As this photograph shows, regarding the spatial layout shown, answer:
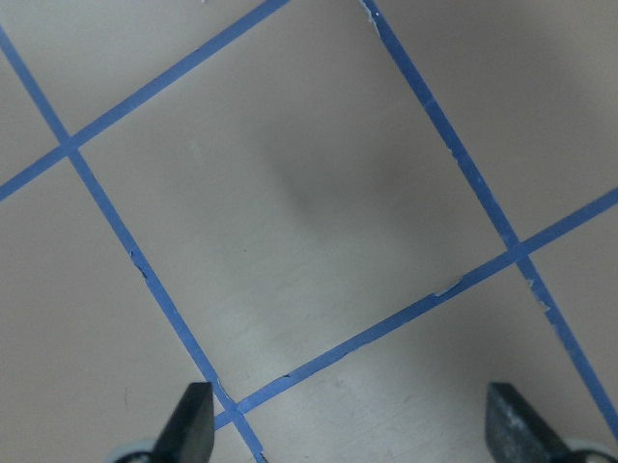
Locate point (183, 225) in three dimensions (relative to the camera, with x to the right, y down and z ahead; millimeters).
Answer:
(-96, -6, 336)

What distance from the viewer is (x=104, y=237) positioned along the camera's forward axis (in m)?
0.342

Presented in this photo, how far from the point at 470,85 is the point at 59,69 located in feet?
0.988

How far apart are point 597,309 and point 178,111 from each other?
333 millimetres

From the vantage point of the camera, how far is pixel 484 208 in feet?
1.040

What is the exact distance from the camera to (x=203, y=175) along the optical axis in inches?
13.06

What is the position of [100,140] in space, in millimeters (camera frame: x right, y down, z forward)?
(-158, -70, 336)

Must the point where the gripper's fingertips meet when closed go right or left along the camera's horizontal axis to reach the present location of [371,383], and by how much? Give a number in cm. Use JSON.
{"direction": "right", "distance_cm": 3.2}

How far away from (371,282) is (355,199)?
62 millimetres

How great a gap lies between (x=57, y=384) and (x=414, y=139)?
33.5cm

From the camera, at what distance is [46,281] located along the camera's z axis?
1.144 ft

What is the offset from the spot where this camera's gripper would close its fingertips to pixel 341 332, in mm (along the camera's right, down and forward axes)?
(10, 16, 173)

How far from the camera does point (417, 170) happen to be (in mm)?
319

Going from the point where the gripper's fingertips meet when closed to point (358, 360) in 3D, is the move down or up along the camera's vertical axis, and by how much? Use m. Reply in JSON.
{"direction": "down", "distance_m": 0.037}

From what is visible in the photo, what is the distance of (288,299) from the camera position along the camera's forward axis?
13.17 inches

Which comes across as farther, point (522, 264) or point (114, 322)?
point (114, 322)

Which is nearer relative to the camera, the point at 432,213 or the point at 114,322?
the point at 432,213

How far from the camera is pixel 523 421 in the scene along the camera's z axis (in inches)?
4.69

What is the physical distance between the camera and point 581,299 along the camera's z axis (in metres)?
0.317

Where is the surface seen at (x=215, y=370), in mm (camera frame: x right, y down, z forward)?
(-74, 106, 344)

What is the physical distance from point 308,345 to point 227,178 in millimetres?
138

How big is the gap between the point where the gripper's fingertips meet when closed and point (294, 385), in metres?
0.190

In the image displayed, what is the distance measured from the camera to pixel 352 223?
0.326m

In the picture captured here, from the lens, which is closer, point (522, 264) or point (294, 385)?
point (522, 264)

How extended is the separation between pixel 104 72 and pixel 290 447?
1.035ft
